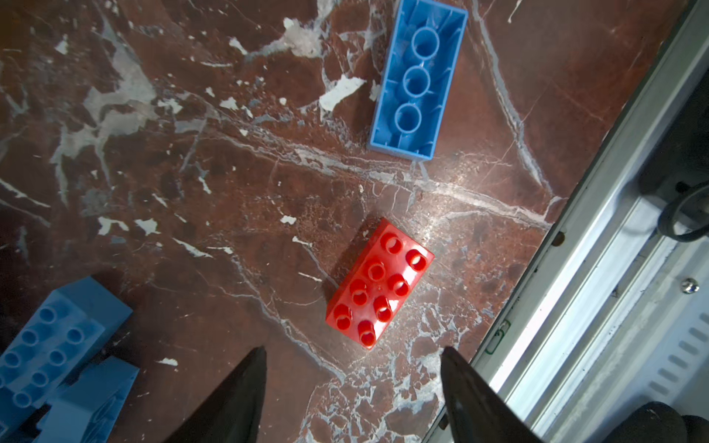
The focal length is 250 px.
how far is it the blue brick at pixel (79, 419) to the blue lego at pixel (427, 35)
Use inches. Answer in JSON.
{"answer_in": 9.9}

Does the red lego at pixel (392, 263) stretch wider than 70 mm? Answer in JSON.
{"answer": false}

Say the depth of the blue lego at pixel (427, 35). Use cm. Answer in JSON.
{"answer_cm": 11.9}

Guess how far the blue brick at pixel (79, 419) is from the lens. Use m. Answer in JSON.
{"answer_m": 0.129}

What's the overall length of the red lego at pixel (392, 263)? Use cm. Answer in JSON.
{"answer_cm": 6.2}

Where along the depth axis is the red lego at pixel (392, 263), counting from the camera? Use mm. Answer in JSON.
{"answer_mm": 136}

